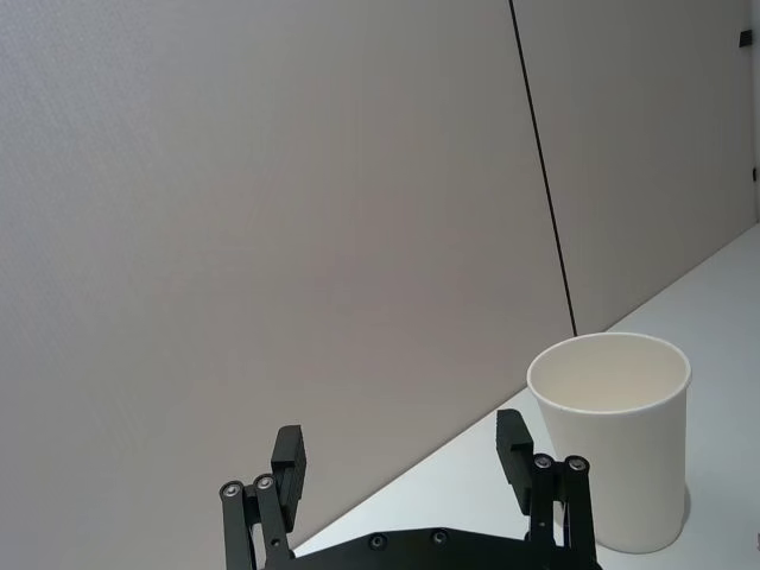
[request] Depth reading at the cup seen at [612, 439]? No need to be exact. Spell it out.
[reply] ten inches
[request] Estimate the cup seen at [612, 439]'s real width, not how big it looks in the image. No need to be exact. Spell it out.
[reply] three inches
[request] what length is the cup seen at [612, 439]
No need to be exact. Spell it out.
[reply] five inches
